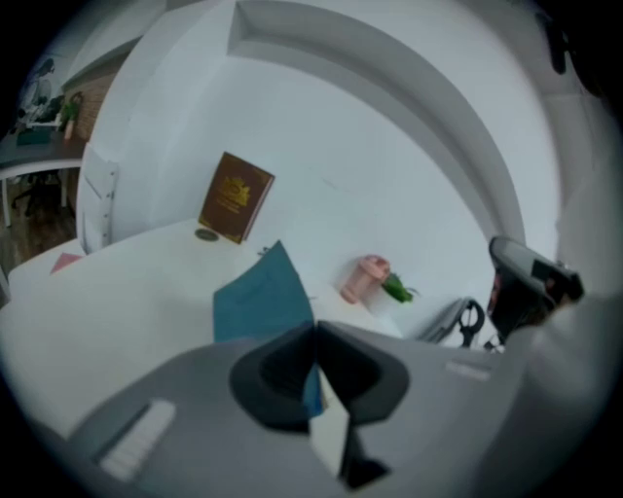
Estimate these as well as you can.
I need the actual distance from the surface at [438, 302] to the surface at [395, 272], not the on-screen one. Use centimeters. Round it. roughly 38 cm
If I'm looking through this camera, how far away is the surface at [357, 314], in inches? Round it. roughly 17 in
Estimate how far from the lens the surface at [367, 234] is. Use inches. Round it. roughly 18 in
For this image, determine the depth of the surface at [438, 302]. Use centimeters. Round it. roughly 59 cm
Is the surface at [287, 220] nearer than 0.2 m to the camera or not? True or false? false
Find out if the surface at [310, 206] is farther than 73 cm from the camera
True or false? false
